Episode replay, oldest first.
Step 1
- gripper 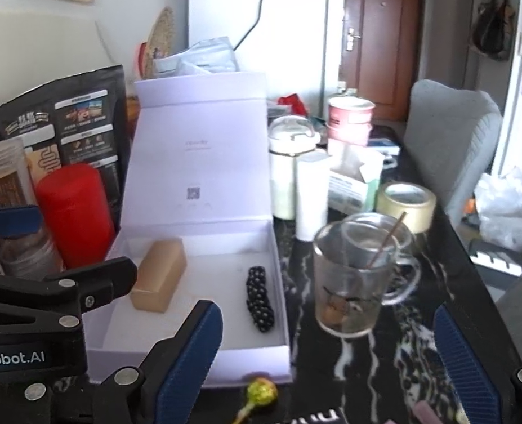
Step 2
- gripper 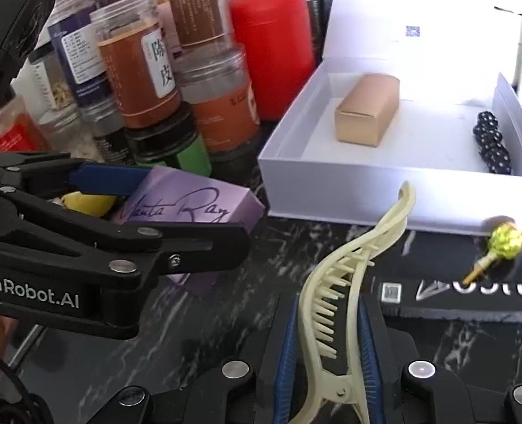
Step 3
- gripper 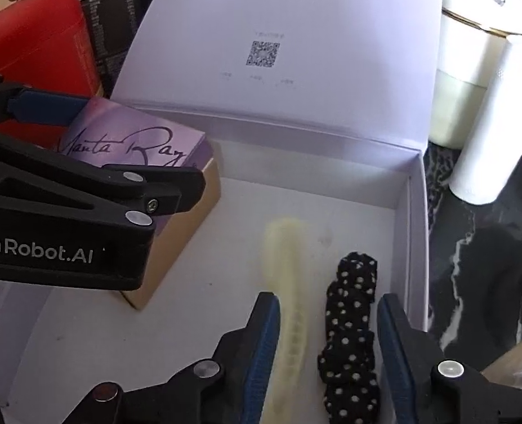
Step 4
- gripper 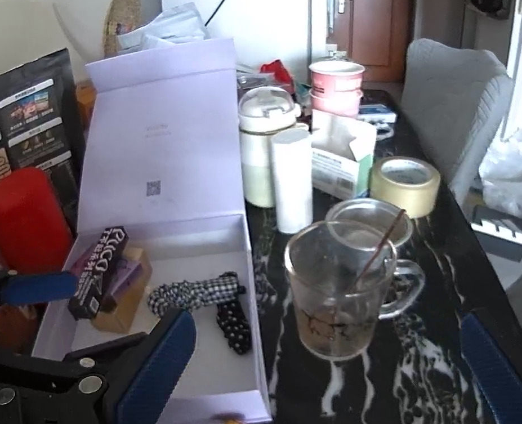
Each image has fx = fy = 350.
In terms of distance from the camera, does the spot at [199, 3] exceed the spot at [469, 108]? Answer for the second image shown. no
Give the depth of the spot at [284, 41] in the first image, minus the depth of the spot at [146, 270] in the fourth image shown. 0.617 m
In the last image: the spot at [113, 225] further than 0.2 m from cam yes
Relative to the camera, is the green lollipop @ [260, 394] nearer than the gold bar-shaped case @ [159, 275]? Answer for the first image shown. yes
